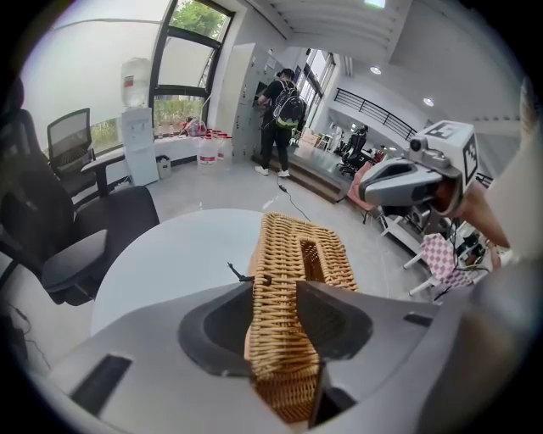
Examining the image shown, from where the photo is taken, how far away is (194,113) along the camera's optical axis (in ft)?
5.070

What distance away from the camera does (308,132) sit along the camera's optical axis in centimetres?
490.3

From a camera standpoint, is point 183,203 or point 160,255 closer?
point 160,255

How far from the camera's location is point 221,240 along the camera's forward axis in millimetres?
239

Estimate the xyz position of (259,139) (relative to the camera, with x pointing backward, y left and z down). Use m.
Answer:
(-2.232, 0.280, -1.541)

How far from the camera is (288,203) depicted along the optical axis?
5.671 feet

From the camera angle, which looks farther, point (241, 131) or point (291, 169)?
point (291, 169)

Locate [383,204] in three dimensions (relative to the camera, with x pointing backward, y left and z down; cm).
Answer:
(-12.6, -13.3, -1.7)

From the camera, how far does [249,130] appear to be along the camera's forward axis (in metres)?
1.905

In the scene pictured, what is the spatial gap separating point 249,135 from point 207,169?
971mm

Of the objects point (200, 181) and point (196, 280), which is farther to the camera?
point (200, 181)

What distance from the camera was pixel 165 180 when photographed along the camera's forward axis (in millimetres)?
1304

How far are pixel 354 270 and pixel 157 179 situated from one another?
2.514 meters

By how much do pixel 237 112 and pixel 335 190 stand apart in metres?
2.128

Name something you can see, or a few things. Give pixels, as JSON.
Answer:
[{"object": "lid", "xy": [293, 255]}]

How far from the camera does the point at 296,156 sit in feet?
9.436

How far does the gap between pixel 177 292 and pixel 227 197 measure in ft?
4.577

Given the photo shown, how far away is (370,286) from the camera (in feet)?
3.425
